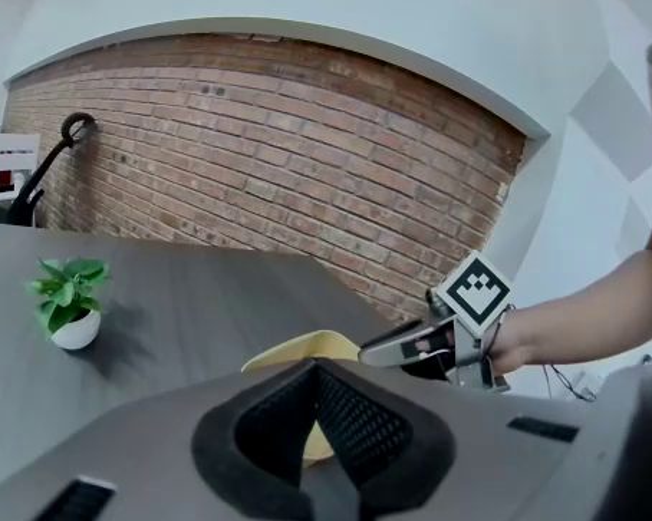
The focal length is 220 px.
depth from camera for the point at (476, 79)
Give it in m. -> about 0.419 metres
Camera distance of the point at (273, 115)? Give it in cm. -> about 62.5 centimetres
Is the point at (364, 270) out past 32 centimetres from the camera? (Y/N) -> Y
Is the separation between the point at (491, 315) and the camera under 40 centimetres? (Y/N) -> Y
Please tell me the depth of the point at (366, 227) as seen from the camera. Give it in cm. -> about 69.8 centimetres
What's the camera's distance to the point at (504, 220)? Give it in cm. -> about 60.3 centimetres
